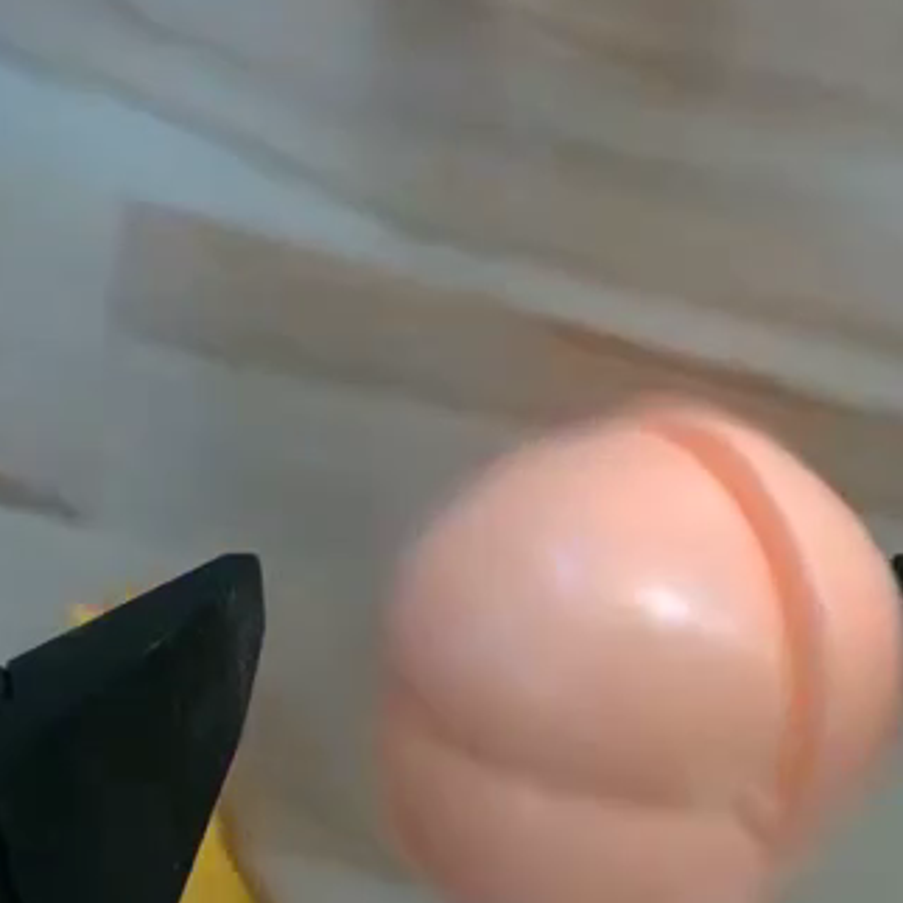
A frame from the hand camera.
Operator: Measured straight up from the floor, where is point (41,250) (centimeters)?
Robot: ~0.0 cm.
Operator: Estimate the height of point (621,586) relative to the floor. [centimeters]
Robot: ~2.2 cm.
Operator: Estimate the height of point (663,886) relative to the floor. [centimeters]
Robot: ~3.1 cm.
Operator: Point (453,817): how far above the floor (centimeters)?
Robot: ~2.7 cm.
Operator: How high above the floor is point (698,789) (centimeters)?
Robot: ~2.6 cm.
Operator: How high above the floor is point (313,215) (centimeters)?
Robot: ~0.0 cm.
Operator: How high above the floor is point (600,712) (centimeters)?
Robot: ~2.6 cm.
